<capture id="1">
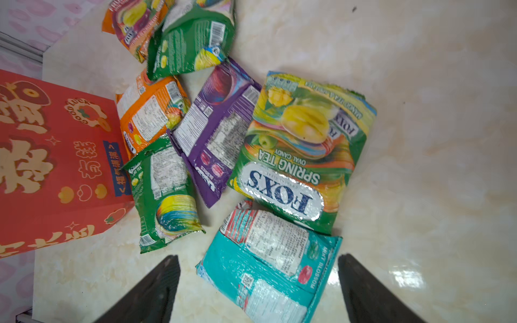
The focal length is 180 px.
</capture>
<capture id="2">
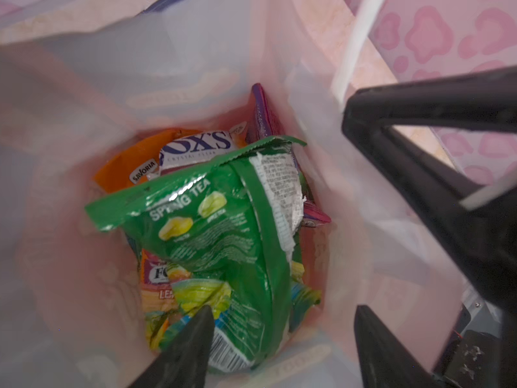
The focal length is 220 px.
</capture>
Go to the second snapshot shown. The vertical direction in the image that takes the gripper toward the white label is up.
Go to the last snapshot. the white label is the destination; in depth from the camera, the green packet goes farther
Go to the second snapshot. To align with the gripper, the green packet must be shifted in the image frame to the right.
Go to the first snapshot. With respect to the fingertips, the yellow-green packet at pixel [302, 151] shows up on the right side of the frame.
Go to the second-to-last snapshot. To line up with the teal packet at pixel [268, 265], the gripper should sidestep right.
